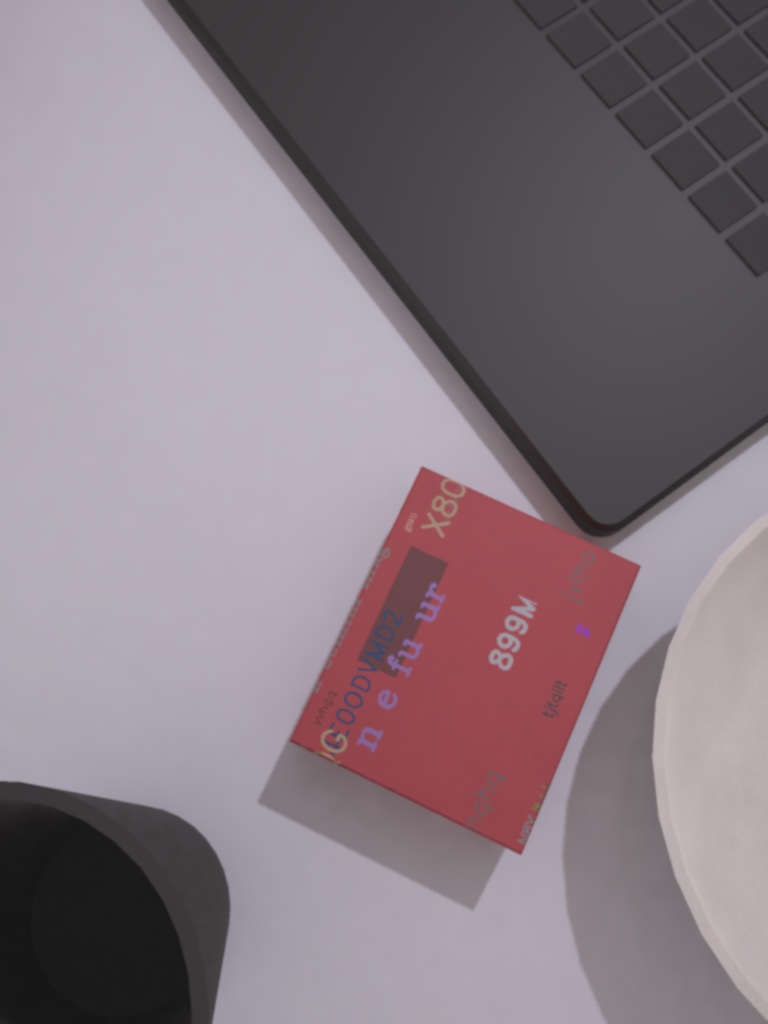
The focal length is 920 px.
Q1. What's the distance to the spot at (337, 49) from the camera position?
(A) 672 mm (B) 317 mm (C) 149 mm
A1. (B)

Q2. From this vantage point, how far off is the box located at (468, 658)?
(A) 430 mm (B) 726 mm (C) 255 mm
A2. (C)

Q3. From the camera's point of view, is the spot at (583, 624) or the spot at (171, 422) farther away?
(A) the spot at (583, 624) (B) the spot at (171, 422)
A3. (B)

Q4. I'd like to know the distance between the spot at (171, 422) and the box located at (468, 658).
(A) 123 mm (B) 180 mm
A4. (A)

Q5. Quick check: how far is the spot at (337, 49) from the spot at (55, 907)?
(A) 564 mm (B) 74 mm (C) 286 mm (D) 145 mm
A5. (C)

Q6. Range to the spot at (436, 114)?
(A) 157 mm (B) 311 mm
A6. (B)

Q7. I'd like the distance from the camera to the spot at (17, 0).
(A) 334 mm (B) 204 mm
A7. (A)

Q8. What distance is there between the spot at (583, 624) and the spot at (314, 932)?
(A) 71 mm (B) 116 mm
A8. (B)

